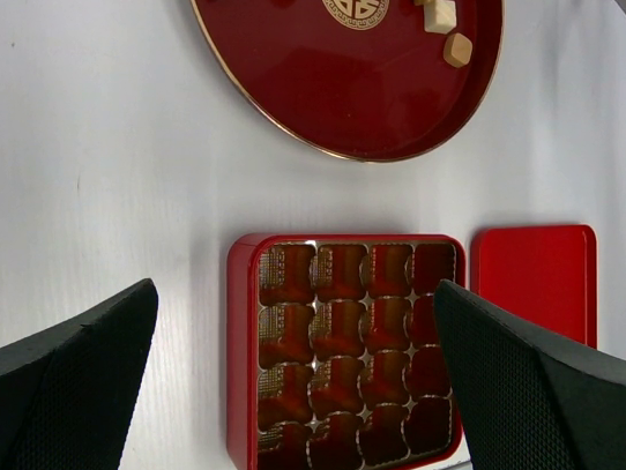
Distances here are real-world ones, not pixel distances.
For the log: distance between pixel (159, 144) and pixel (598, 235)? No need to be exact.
The segment joining pixel (159, 144) and pixel (598, 235) has a length of 50 cm.
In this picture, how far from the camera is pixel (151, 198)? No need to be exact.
In this image, the depth of pixel (151, 198) is roughly 31 cm.
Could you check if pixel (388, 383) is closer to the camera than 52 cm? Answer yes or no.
Yes
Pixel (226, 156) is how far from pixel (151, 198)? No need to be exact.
The distance from pixel (151, 198) to pixel (226, 156) is 6 cm.
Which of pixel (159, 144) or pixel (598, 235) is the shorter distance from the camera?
Between pixel (159, 144) and pixel (598, 235), the one closer to the camera is pixel (159, 144).
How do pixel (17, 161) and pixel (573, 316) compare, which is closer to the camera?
From the camera's viewpoint, the closer of pixel (17, 161) and pixel (573, 316) is pixel (17, 161).
